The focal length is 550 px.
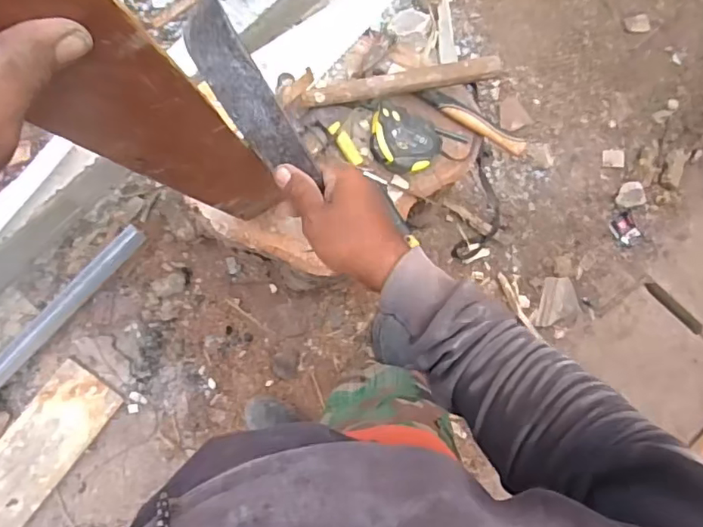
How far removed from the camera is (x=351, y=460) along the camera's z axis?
385 mm

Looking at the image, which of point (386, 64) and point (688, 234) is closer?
point (386, 64)

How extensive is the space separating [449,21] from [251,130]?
1.144m

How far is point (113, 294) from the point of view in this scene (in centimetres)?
131.5

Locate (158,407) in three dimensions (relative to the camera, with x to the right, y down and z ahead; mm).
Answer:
(-449, 335, 1290)

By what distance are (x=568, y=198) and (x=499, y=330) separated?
46.35 inches

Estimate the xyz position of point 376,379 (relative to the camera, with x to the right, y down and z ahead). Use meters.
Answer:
(0.037, 0.175, 0.835)

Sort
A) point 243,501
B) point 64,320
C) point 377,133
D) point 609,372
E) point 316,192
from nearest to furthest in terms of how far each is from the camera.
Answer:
point 243,501 → point 316,192 → point 377,133 → point 64,320 → point 609,372

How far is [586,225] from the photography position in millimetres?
1506

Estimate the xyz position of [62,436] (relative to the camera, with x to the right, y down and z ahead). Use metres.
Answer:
(-0.649, 0.389, 1.245)

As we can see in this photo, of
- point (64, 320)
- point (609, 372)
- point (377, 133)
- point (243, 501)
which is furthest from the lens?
point (609, 372)

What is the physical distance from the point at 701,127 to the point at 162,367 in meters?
1.582

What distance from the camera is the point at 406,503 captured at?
33.1 centimetres

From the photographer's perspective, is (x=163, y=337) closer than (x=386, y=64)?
No

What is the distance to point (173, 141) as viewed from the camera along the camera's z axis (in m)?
0.423

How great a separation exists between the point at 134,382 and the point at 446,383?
1036 millimetres

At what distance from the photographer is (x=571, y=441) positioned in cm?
38.6

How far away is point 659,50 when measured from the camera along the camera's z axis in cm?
152.3

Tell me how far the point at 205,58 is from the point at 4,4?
0.942 ft

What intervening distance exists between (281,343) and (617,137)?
1.047 metres

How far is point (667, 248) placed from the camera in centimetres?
157.5

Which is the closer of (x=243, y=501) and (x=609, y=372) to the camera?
(x=243, y=501)

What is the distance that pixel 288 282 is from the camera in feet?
4.495
